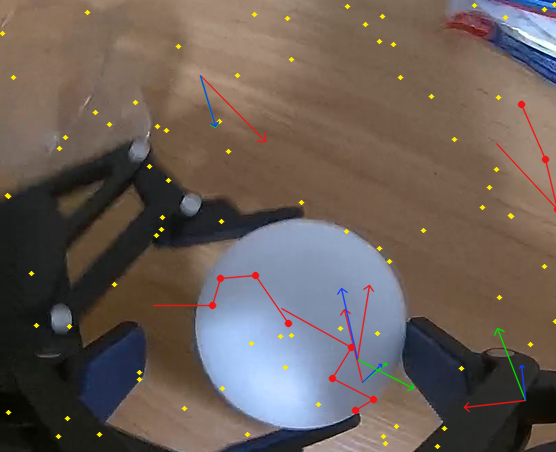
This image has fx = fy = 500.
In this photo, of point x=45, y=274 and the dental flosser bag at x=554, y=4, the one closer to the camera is point x=45, y=274.
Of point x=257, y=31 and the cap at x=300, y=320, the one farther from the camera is point x=257, y=31.
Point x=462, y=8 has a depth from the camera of 9.7 inches.
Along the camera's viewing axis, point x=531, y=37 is 9.2 inches out.
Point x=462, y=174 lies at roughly 9.8 inches from the camera.
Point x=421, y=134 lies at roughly 10.1 inches from the camera.
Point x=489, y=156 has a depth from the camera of 9.8 inches.
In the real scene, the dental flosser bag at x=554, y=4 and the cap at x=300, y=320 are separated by 8.8 inches, point to point.
